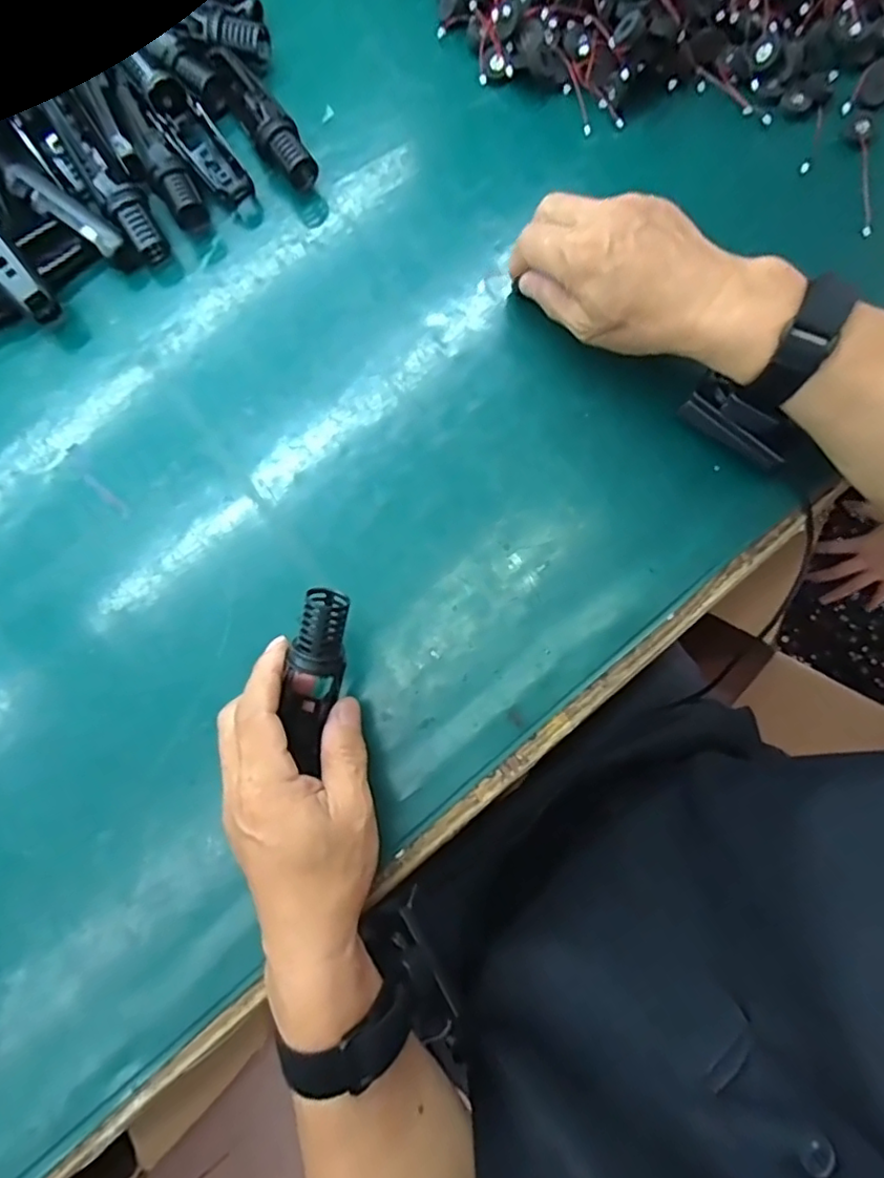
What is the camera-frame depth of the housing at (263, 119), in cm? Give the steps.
Edge pixels: (212, 46), (309, 192)
Actual size across the line of sight: about 12.5 cm
Size in pixels = sqrt((309 - 212)^2 + (192 - 46)^2) = 175 px
Focal length: about 610 px
Depth = focal length * actual size / size in pixels = 610 * 12.5 / 175 = 43.6 cm
